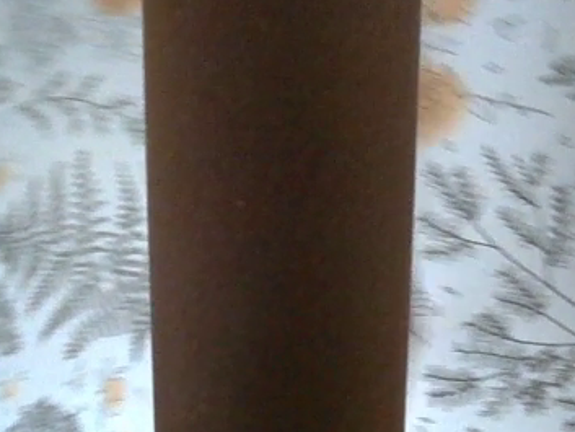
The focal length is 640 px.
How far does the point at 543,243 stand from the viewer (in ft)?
0.68

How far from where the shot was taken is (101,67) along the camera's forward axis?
0.33 meters

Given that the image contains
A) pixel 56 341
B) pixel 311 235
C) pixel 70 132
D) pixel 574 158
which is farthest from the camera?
pixel 70 132

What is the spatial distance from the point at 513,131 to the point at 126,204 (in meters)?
0.18

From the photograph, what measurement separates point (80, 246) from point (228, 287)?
0.948ft

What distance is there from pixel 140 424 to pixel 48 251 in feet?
0.36

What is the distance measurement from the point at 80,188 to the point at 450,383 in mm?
208

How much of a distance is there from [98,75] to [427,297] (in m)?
0.21

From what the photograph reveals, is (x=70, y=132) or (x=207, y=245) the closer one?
(x=207, y=245)

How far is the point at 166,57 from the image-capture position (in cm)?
4.7

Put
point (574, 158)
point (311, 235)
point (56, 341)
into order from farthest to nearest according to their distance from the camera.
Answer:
point (56, 341) → point (574, 158) → point (311, 235)

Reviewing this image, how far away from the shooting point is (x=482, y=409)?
0.673 ft

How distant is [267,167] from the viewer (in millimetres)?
44

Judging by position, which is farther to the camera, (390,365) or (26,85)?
(26,85)

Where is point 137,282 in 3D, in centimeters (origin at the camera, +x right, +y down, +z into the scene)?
(-7.0, 3.1, 29.2)

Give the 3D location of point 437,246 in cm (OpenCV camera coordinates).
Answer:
(5.2, 1.1, 22.3)

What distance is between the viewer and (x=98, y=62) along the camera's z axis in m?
0.33

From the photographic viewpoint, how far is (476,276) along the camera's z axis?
214 millimetres

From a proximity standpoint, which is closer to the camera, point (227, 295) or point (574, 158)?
point (227, 295)

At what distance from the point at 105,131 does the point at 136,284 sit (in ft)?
0.27

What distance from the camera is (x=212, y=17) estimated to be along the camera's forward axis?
0.04 meters

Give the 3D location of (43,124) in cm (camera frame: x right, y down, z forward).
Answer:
(-13.5, -5.0, 34.9)

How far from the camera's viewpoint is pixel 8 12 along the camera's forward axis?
38.6cm
